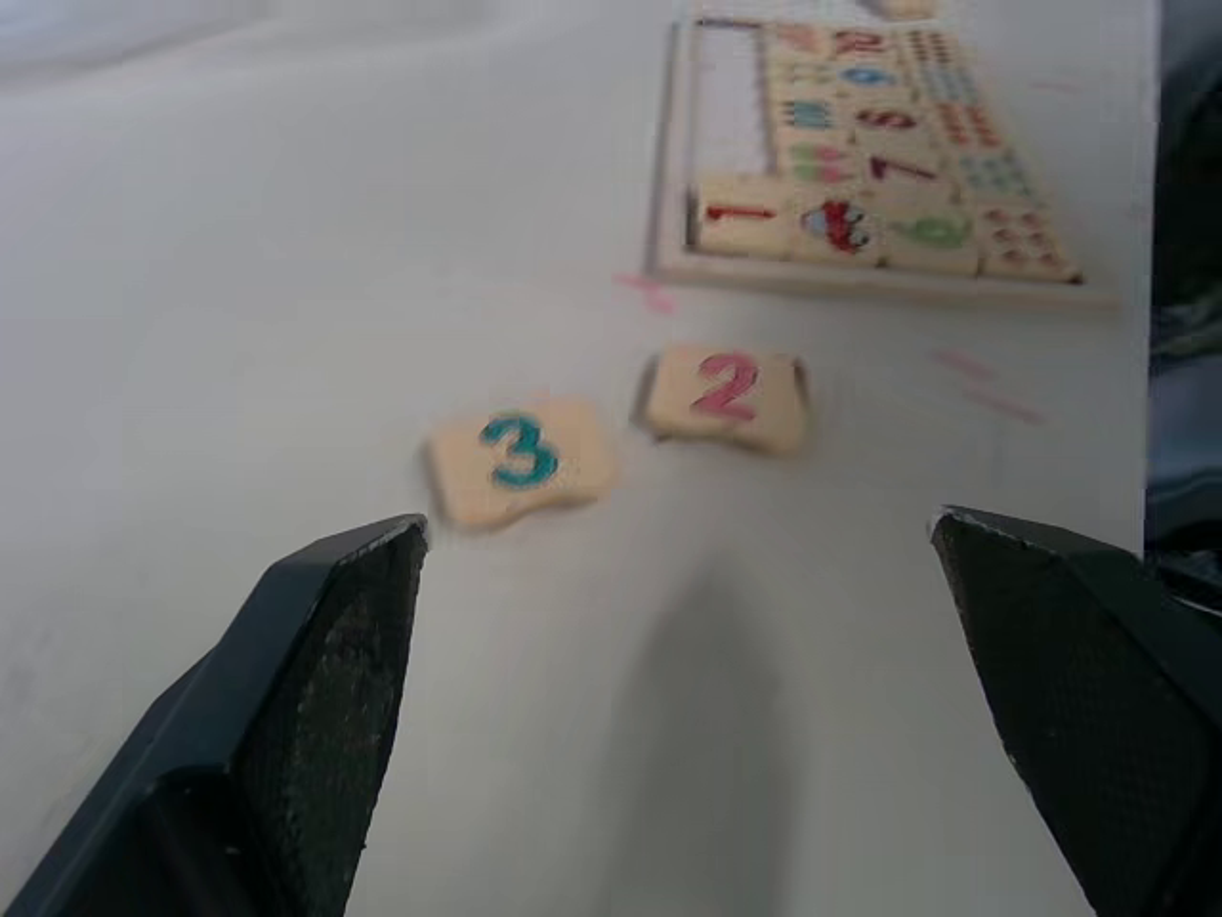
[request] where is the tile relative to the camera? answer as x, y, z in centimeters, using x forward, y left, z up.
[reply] (15.9, 2.0, -0.2)
